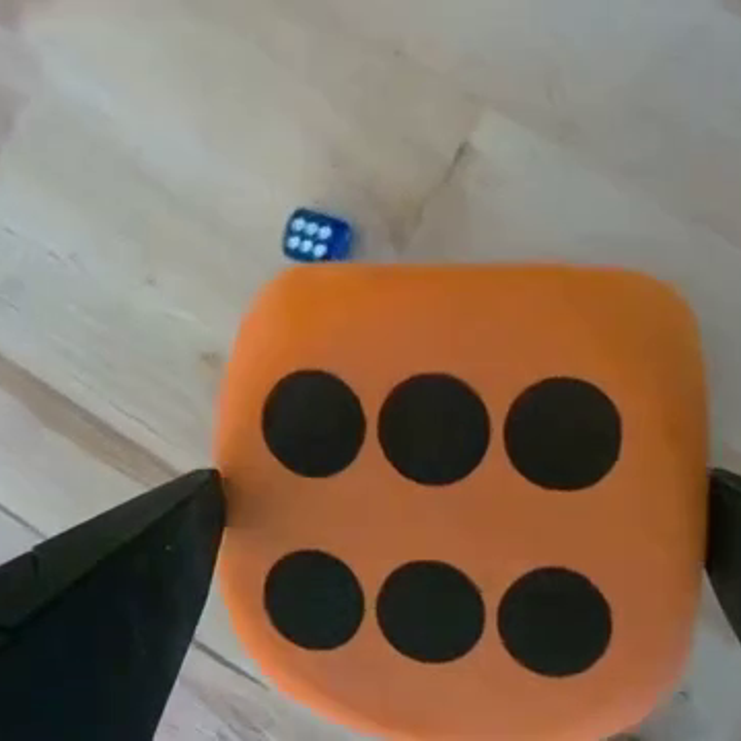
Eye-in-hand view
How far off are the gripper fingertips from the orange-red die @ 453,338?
2.7 cm
